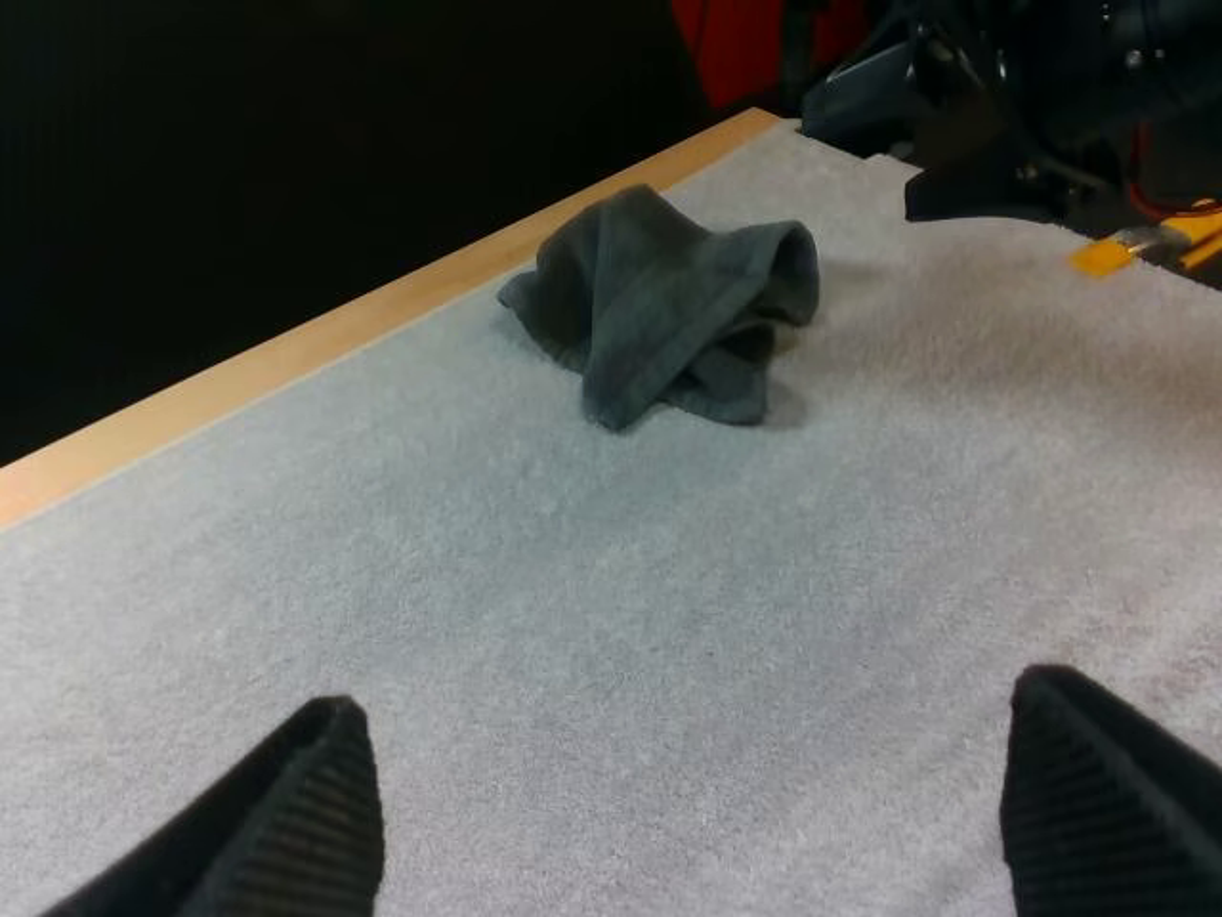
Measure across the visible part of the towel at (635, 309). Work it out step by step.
Actual size ≈ 16.3 cm
Edge pixels: (513, 281), (773, 342)
Size in pixels = √((773 - 513)² + (342 - 281)²) = 267 px
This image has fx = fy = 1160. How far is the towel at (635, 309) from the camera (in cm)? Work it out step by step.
Depth = focal length · actual size / size in pixels = 1160 · 16.3 / 267 = 70.8 cm
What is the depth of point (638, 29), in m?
1.130
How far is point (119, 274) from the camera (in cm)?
91.9
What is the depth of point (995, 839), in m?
0.448
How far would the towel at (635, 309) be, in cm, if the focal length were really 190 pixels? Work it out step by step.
Depth = focal length · actual size / size in pixels = 190 · 16.3 / 267 = 11.6 cm
